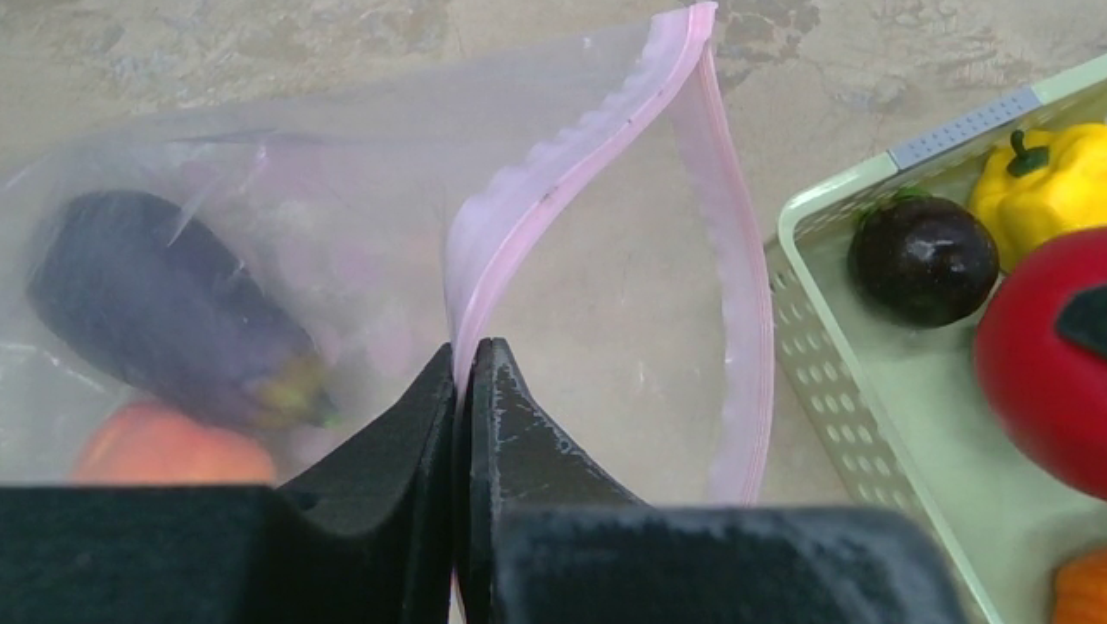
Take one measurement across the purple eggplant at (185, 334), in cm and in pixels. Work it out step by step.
Physical size ≈ 6.8 cm
Edge pixels: (155, 393), (229, 251)
Apparent size = √((229 - 155)² + (393 - 251)²) = 160 px
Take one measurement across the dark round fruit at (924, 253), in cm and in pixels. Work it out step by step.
Physical size ≈ 6.2 cm
Edge pixels: (892, 320), (951, 201)
Apparent size = √((951 - 892)² + (320 - 201)²) = 133 px
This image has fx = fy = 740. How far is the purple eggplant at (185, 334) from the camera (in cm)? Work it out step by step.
Distance from the camera = focal length · physical size / apparent size = 740 · 6.8 / 160 = 31.4 cm
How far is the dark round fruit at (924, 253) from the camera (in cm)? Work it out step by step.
Distance from the camera = focal length · physical size / apparent size = 740 · 6.2 / 133 = 34.5 cm
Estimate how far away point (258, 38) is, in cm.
40.7
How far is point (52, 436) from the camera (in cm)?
33.4
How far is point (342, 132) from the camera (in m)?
0.390
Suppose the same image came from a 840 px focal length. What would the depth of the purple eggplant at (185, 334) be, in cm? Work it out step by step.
Distance from the camera = focal length · physical size / apparent size = 840 · 6.8 / 160 = 35.7 cm
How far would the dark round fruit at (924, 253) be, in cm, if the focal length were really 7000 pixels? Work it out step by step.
Distance from the camera = focal length · physical size / apparent size = 7000 · 6.2 / 133 = 326.3 cm
